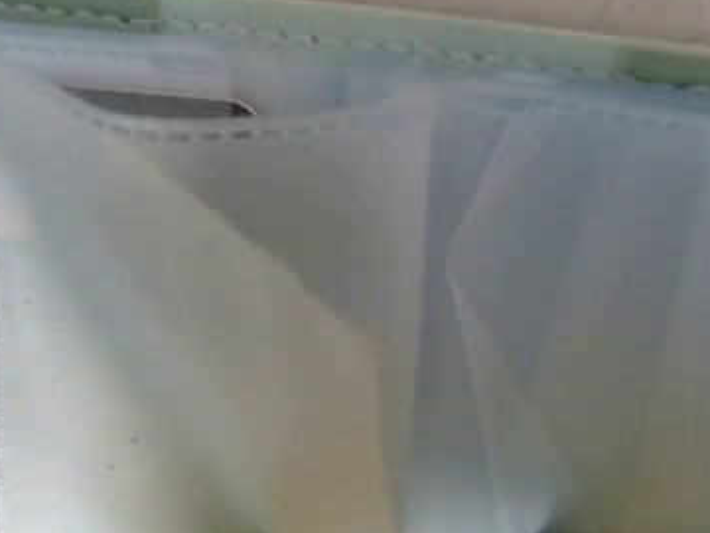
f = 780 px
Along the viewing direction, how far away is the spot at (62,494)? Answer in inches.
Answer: 4.0 inches, roughly.
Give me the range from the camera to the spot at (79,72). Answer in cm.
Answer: 7.9 centimetres, roughly.
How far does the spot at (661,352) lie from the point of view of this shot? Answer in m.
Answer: About 0.076 metres from the camera.
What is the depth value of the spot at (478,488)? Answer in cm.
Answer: The camera is 8.6 centimetres from the spot at (478,488).
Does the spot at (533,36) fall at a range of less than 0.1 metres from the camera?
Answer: yes
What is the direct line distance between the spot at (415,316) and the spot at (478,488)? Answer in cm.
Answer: It's about 2.2 centimetres.
